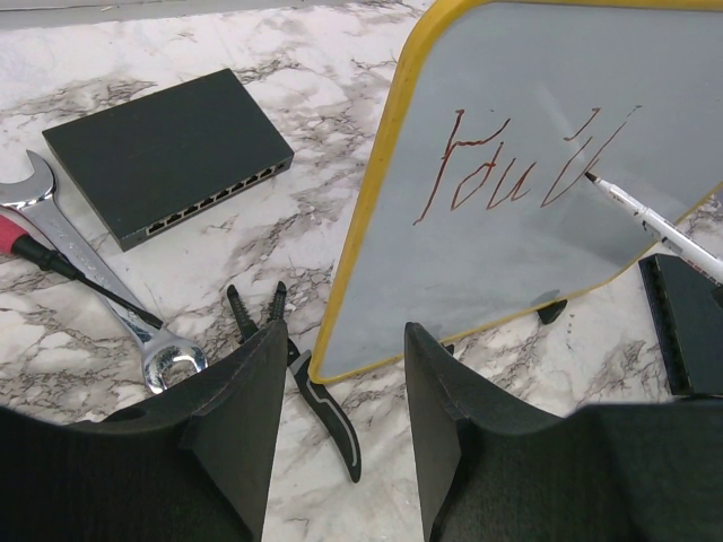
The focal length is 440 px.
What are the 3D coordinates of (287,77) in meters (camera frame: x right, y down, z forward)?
(-0.077, -0.198, 0.439)

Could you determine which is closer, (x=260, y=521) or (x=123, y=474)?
(x=123, y=474)

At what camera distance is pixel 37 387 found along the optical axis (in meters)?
0.285

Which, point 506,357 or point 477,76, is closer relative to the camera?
point 477,76

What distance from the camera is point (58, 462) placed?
0.044m

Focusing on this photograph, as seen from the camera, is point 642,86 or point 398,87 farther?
point 642,86

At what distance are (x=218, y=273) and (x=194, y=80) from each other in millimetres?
169

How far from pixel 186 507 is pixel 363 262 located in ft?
0.516

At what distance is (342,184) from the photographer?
41.9 cm

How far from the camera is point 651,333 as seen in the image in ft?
1.625

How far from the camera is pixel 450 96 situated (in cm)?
15.1

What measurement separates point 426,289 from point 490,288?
0.075 m

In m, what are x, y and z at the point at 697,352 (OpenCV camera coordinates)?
(0.362, 0.083, 0.477)

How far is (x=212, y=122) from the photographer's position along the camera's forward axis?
367mm

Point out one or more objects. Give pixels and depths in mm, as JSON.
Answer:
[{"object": "red-handled screwdriver", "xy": [45, 254], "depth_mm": 298}, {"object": "flat black box", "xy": [170, 153], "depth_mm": 346}, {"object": "wrench", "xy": [102, 282], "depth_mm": 313}]

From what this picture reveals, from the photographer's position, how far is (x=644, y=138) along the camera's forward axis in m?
0.239

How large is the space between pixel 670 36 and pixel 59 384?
15.16 inches

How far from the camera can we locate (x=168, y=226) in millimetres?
344
